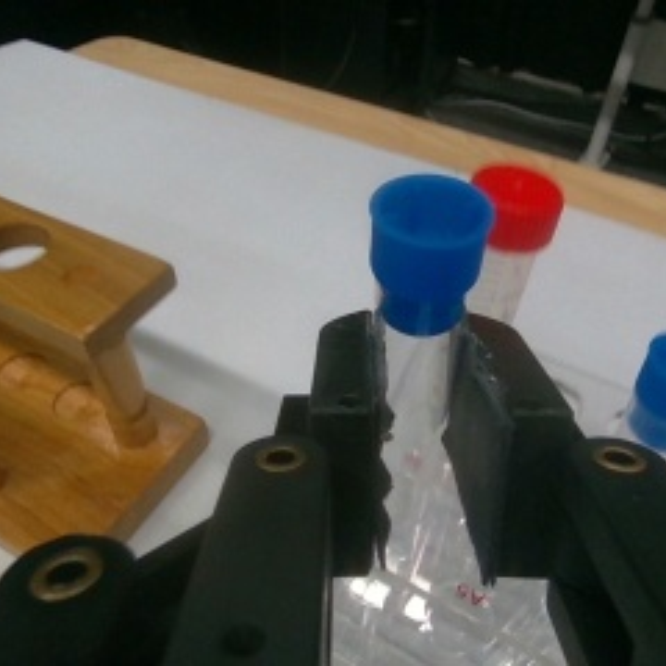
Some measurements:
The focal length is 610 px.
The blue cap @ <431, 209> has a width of 1.2 centimeters.
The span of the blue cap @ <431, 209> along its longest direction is 1.9 centimeters.
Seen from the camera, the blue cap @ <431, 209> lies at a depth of 6.8 centimeters.
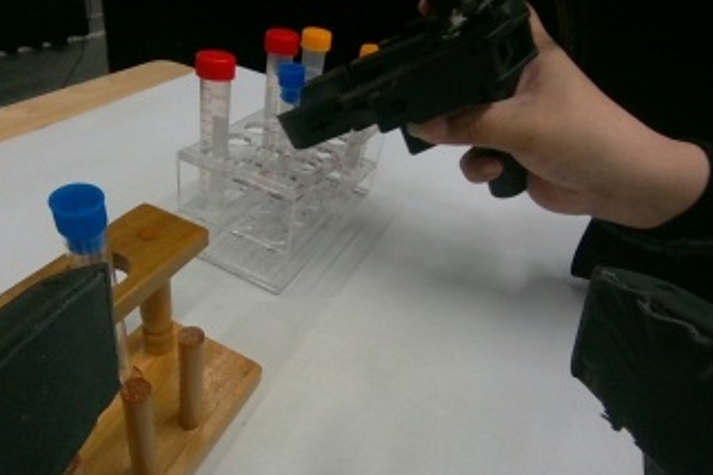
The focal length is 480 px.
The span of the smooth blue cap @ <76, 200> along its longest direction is 2.2 centimeters.
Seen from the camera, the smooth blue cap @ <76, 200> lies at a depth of 14.9 centimeters.
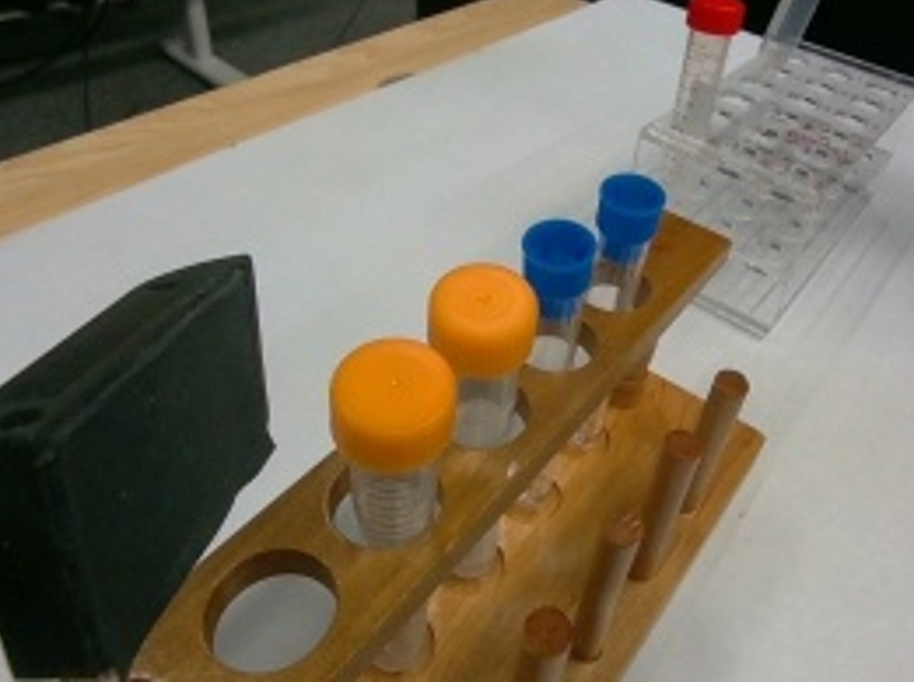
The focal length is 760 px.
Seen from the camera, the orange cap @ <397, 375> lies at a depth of 12.6 centimeters.
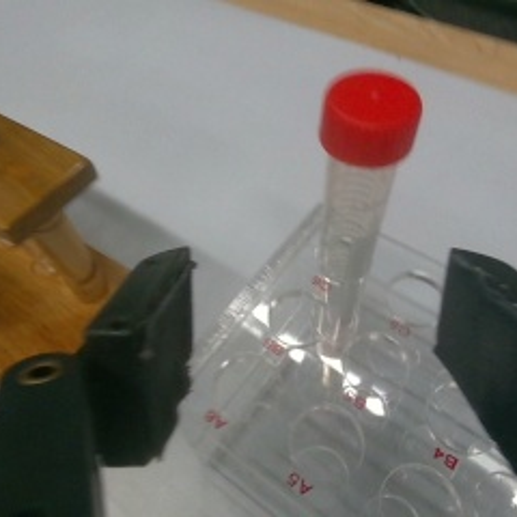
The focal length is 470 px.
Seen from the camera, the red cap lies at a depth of 9.5 centimeters.
